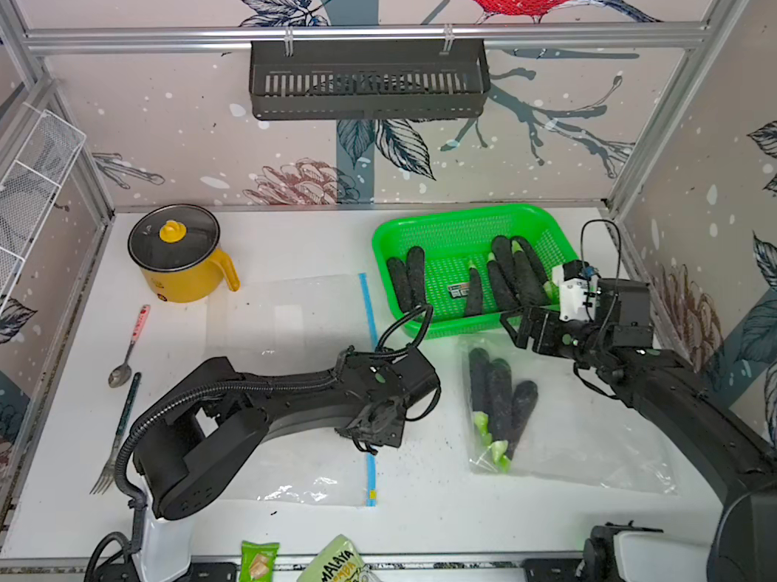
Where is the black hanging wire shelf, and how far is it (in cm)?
(329, 81), 108.3 cm
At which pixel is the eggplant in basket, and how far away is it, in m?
(533, 283), 1.027 m
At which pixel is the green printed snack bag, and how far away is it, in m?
(337, 574), 0.752 m
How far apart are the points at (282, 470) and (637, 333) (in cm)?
55.5
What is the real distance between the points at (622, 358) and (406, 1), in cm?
66.7
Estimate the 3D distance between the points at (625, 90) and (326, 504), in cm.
94.6
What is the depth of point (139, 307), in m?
1.053
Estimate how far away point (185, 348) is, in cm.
100.2
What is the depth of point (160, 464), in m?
0.481
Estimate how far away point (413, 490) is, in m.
0.839
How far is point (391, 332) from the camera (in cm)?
83.2
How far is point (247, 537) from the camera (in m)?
0.801
